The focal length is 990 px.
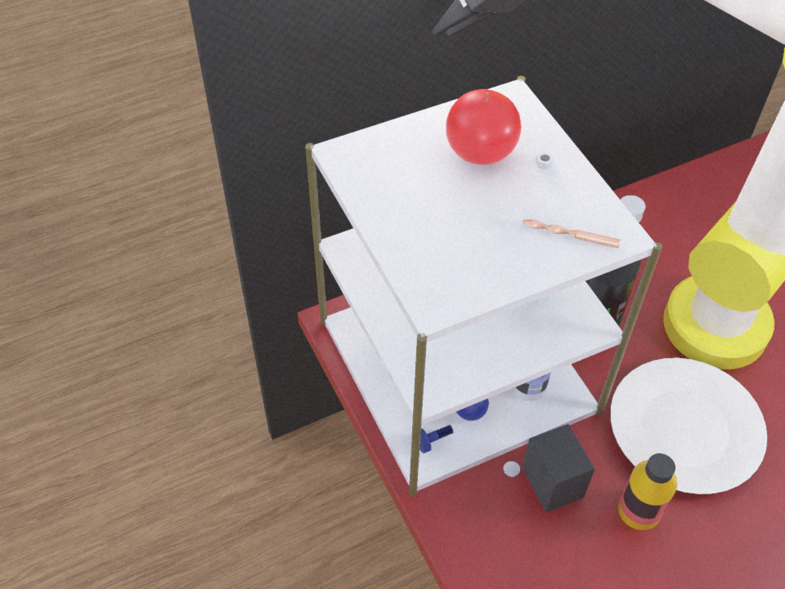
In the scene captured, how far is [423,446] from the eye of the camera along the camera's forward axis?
1171mm

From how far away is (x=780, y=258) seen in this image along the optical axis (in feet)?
3.72

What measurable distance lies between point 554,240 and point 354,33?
0.51m

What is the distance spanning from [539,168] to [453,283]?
181mm

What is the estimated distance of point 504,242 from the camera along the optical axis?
978 mm

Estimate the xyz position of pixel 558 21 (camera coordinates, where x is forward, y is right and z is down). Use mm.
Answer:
(1499, 251, -414)

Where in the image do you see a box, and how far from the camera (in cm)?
(558, 468), 110.9 cm

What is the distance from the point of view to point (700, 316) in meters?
1.27

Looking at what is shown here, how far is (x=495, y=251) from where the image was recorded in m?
0.97

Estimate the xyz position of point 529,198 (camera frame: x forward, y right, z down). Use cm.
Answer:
(101.4, 14.1, -9.9)

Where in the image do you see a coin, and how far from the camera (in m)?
(511, 469), 1.190 m

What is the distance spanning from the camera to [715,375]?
125.6 centimetres

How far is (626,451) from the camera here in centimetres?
118.8

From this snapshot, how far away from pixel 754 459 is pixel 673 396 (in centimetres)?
12.3

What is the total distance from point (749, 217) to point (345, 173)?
0.46 meters

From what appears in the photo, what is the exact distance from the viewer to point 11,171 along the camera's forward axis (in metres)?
2.50

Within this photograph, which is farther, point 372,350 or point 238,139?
point 238,139

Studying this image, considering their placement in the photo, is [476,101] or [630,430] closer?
[476,101]

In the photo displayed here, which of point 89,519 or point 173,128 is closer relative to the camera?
point 89,519
